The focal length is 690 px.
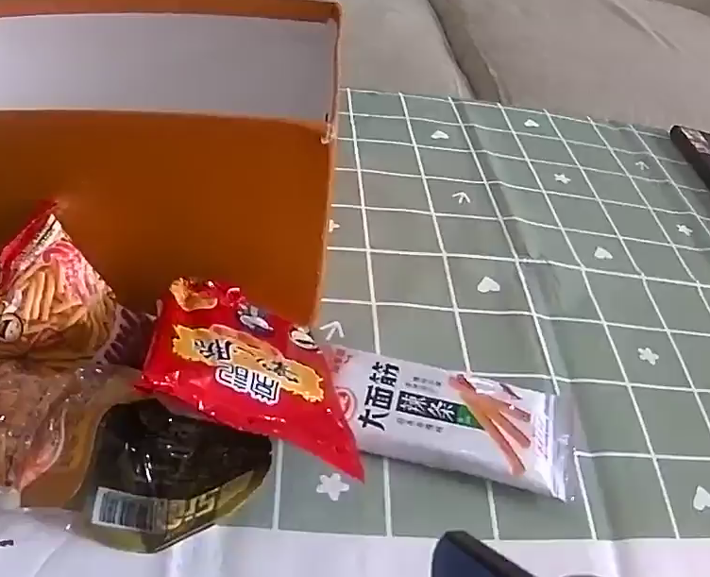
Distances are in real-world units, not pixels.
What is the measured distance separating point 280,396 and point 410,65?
530 millimetres

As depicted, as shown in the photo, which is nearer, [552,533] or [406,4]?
[552,533]

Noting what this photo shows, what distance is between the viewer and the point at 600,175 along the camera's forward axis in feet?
1.82

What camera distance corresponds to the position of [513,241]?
0.46 meters

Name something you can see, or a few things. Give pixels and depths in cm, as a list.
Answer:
- dark yellow pack (171, 476): 26.1 cm
- open orange box (66, 184): 30.6 cm
- white strip pack (462, 425): 31.4 cm
- red flat bag (250, 381): 26.0 cm
- beige sofa (547, 6): 91.4 cm
- upright red chip bag (38, 289): 28.2 cm

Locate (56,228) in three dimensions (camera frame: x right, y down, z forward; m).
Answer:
(-0.137, -0.030, 0.307)

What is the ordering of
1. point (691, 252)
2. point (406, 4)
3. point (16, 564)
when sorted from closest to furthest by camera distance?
1. point (16, 564)
2. point (691, 252)
3. point (406, 4)

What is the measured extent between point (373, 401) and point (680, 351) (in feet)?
0.67

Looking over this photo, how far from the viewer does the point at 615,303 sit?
42.1cm

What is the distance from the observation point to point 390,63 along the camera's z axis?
704 mm

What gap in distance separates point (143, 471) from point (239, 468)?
0.04 metres

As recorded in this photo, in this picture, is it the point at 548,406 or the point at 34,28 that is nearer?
the point at 548,406

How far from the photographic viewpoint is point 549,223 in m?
0.48

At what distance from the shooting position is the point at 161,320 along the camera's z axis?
0.895 feet

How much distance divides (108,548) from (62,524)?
0.02 metres

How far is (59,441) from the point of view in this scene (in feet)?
0.80

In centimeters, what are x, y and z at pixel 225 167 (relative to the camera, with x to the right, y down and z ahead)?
(-5.5, -5.3, 30.3)

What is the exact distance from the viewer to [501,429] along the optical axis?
315 millimetres
